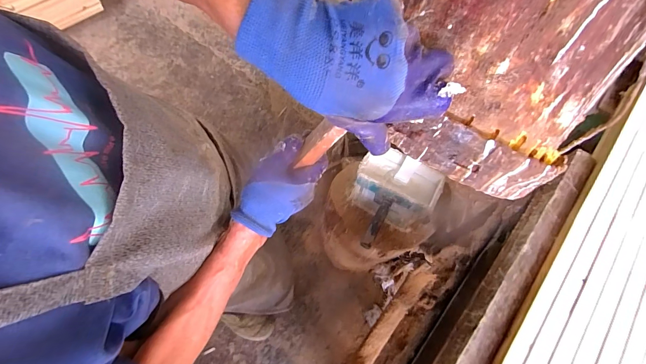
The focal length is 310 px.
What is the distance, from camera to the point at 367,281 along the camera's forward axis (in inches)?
48.45

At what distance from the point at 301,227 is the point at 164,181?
3.533 feet

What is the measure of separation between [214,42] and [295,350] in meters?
1.669

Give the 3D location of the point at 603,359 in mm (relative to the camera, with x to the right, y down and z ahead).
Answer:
(307, 194, 337)

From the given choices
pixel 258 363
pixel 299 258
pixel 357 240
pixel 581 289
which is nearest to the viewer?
pixel 581 289

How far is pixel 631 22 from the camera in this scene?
23.9cm

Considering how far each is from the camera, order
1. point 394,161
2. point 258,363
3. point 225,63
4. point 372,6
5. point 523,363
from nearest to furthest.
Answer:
1. point 372,6
2. point 523,363
3. point 394,161
4. point 258,363
5. point 225,63

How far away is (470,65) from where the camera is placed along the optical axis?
9.98 inches

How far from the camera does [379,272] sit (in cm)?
113.5

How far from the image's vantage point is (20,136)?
188mm

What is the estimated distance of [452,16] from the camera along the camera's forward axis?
25.2 cm

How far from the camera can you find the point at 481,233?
596mm

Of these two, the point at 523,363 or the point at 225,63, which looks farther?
the point at 225,63

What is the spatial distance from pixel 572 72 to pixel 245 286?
54.2 centimetres

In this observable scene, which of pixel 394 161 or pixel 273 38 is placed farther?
pixel 394 161

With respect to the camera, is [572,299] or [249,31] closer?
[249,31]

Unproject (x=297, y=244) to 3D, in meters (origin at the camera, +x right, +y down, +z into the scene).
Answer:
(-0.108, 0.264, 1.301)

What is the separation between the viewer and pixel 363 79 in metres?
0.209

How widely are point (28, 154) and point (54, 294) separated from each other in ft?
0.283

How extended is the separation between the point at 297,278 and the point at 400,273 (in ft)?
1.365

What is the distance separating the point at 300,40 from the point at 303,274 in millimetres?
1146

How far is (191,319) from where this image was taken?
339mm

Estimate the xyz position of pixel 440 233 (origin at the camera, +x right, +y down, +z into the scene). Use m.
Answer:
(0.364, 0.160, 0.949)
